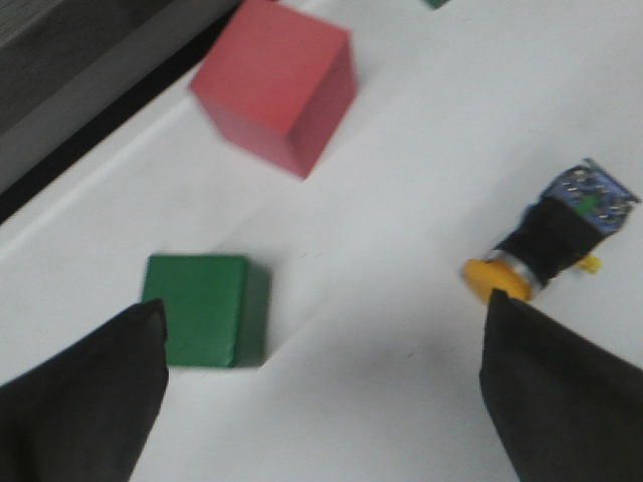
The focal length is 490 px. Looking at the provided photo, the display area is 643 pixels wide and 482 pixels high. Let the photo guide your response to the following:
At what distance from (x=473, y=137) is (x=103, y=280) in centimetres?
23.0

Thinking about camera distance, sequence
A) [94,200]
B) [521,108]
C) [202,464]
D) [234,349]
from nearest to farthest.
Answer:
[234,349]
[202,464]
[521,108]
[94,200]

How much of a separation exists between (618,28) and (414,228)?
165 mm

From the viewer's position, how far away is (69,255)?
0.981ft

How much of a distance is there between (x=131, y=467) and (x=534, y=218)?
0.205 meters

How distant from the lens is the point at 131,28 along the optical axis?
0.263 m

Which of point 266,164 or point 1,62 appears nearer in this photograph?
point 1,62

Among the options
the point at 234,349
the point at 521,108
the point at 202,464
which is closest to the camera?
the point at 234,349

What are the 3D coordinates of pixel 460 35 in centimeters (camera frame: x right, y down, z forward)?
(8.3, -11.1, 29.9)

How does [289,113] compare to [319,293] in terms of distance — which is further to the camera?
[319,293]

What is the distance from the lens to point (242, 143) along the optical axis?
0.283m

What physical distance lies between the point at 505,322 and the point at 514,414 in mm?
17

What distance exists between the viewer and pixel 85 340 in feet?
0.272

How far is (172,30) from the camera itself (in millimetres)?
287

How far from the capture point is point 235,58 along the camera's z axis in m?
0.248

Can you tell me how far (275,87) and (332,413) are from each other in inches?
6.49

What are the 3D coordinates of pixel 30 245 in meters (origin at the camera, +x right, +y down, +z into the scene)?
(-0.179, 0.016, 0.306)

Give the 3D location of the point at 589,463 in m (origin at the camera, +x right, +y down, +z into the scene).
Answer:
(0.039, 0.036, 0.073)

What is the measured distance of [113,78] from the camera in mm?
289

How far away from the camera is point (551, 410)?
82 millimetres

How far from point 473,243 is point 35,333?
0.254 m

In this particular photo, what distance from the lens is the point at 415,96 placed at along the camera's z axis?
11.53 inches

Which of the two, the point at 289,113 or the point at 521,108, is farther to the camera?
the point at 521,108
